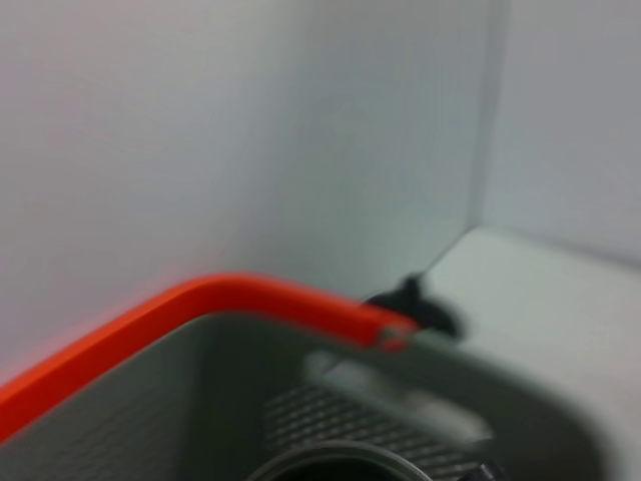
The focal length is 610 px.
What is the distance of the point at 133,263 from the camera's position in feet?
1.160

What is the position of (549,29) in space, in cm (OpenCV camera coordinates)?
(25.6, -23.4, 66.9)

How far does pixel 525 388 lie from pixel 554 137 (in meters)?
0.482

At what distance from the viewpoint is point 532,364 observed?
24.41 inches

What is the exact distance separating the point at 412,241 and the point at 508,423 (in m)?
0.409

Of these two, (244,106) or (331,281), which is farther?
(331,281)

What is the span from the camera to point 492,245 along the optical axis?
824mm

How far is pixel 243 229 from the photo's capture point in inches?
17.02

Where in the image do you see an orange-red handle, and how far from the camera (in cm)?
[200,307], 38.3 cm

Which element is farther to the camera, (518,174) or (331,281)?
(518,174)

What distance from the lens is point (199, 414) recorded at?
41.5 centimetres

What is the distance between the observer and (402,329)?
1.193 ft

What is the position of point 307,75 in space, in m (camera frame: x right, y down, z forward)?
(-0.004, -0.123, 0.445)

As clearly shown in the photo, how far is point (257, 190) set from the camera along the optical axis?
0.433 meters

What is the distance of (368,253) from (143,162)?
32.0cm

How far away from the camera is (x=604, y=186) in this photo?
71.8cm

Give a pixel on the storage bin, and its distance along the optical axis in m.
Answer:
(521,401), 0.310 m

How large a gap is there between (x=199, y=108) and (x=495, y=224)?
1.787 ft
